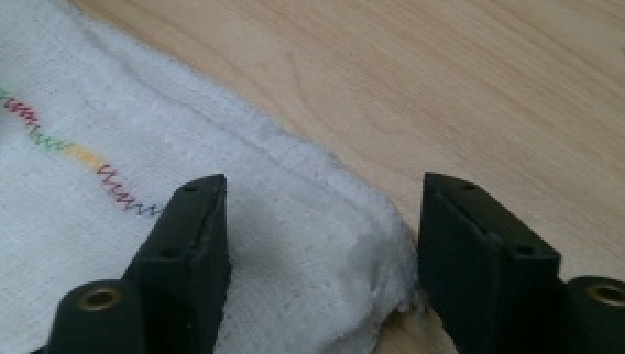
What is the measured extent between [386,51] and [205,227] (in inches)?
3.33

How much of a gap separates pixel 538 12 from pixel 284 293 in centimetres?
11.1

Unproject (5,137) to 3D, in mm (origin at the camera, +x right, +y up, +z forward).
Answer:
(-75, 10, 111)

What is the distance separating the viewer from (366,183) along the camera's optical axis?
11.3 centimetres

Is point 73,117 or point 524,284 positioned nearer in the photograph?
point 524,284

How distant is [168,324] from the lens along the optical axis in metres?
0.064

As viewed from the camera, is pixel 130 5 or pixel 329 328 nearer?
pixel 329 328

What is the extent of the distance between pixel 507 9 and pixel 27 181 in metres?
0.137

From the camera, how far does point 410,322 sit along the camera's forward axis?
0.104 m

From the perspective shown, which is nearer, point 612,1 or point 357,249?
point 357,249

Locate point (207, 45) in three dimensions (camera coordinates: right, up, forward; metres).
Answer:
(-0.030, 0.038, 0.136)

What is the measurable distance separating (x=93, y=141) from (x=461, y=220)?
0.084m

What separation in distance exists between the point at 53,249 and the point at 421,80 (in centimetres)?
9.8

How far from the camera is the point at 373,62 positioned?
13.3cm

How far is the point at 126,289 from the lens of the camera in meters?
0.061

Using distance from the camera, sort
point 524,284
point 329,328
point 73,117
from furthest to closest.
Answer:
point 73,117 → point 329,328 → point 524,284

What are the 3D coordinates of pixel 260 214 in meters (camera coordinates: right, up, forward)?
(-0.010, -0.007, 0.093)

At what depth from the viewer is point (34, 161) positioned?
4.28 inches

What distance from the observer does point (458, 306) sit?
0.266 feet

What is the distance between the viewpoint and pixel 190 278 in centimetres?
6.3

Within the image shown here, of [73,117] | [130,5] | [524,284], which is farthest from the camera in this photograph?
[130,5]

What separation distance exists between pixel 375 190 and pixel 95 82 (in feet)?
0.245

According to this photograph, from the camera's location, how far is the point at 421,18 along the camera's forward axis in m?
0.140
